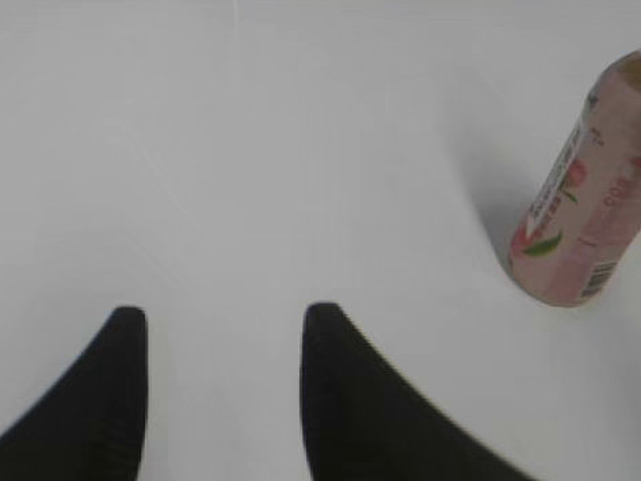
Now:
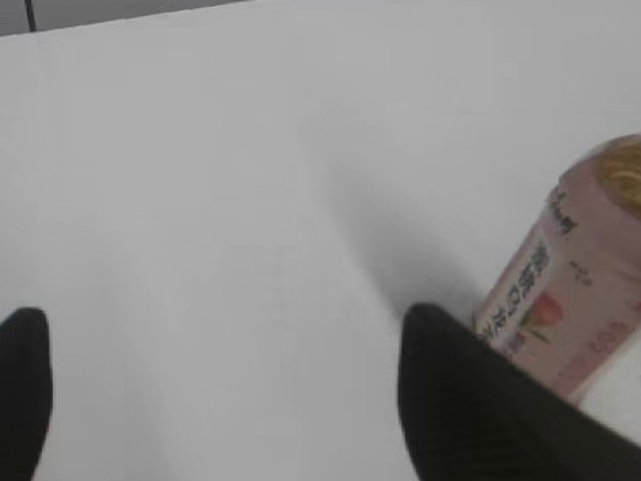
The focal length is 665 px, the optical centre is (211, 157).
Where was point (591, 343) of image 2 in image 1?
[604, 199]
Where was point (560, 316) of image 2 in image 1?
[584, 176]
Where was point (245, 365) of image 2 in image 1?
[353, 212]
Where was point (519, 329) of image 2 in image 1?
[557, 193]
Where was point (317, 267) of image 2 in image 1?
[422, 169]
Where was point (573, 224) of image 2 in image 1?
[597, 100]
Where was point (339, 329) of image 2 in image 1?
[429, 208]
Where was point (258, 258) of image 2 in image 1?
[377, 155]
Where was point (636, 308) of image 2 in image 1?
[634, 161]
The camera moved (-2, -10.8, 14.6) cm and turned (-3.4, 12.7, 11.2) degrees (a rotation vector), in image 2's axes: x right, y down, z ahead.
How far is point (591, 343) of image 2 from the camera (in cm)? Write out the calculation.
Same point in image 1: (604, 199)
Lens distortion: small
With the camera's turn undone = (604, 199) rotated by (3.4, -12.7, -11.2) degrees = (424, 101)
Shift in y = 101 − 343 = -242 px
Pixels from centre = 101 − 157 = -56 px
Depth = (focal length × move down − pixels from centre × move ahead) ÷ shift = (665 × (-10.8) − (-56) × 14.6) ÷ (-242) = (-7182 − (-817.6)) ÷ (-242) = -6364.4 ÷ (-242) = 26.3 cm
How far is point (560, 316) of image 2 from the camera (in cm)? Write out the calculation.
Same point in image 1: (584, 176)
Lens distortion: small
With the camera's turn undone = (584, 176) rotated by (3.4, -12.7, -11.2) degrees = (404, 84)
Shift in y = 84 − 316 = -232 px
Pixels from centre = 84 − 157 = -73 px
Depth = (focal length × move down − pixels from centre × move ahead) ÷ shift = (665 × (-10.8) − (-73) × 14.6) ÷ (-232) = (-7182 − (-1065.8)) ÷ (-232) = -6116.2 ÷ (-232) = 26.4 cm
